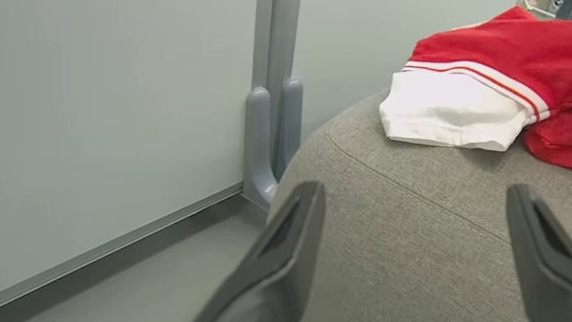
Query: From this vantage point, how far off is the wall post at x=275, y=37?
[A] 181.5 cm
[B] 41.5 cm
[C] 111.0 cm
[D] 67.9 cm
Result: [D]
Query: Point x=567, y=123 is how far from the camera?
[A] 18.2 cm
[B] 33.3 cm
Result: [B]
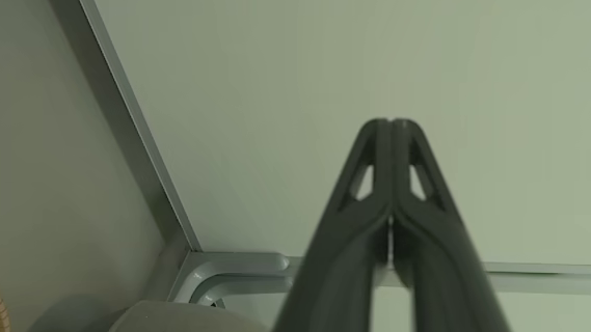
Query: From this vantage point, how far off is point x=542, y=14?
[A] 12.8 cm
[B] 6.3 cm
[C] 53.1 cm
[D] 26.1 cm
Result: [C]
Query: Point x=8, y=128 is how far from the camera?
[A] 65.5 cm
[B] 232.0 cm
[C] 123.3 cm
[D] 436.7 cm
Result: [A]
